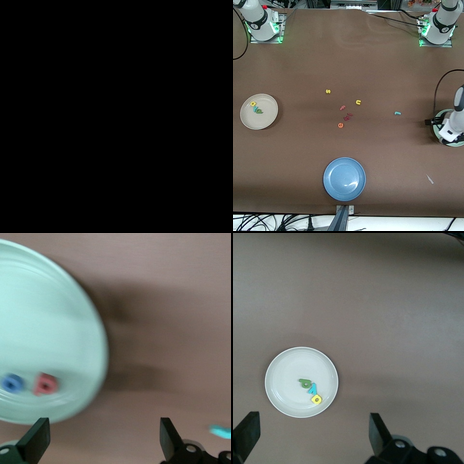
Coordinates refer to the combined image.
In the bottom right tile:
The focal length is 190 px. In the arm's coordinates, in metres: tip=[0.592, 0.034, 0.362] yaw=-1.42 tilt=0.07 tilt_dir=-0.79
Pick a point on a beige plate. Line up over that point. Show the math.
Beige plate: pixel (286, 372)
Spot straight below the gripper: (316, 361)
Offset right in the image ≈ -0.084 m
Offset up in the image ≈ -0.029 m
Image right, in the arm's axes = (cos(yaw), sin(yaw)) = (cos(-1.42), sin(-1.42)) = (0.150, -0.989)
Image up, in the arm's axes = (-sin(yaw), cos(yaw)) = (0.989, 0.150)
Move = offset right × image right + offset up × image up = -0.084 × (0.150, -0.989) + (-0.029) × (0.989, 0.150) = (-0.041, 0.079) m
Target = tip + move = (0.592, 0.034) + (-0.041, 0.079) = (0.551, 0.113) m
Length of the move = √((-0.041)² + 0.079²) = 0.089 m
Already lined up (within 0.02 m)? 0.089 ≥ 0.02, so no
